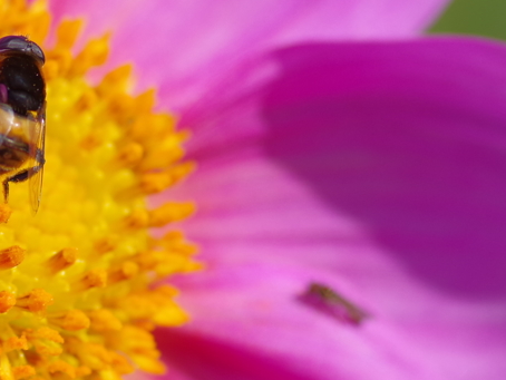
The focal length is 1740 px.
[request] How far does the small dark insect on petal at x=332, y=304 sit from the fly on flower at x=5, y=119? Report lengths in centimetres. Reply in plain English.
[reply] The 3D distance between the fly on flower at x=5, y=119 and the small dark insect on petal at x=332, y=304 comes to 3.2 cm.
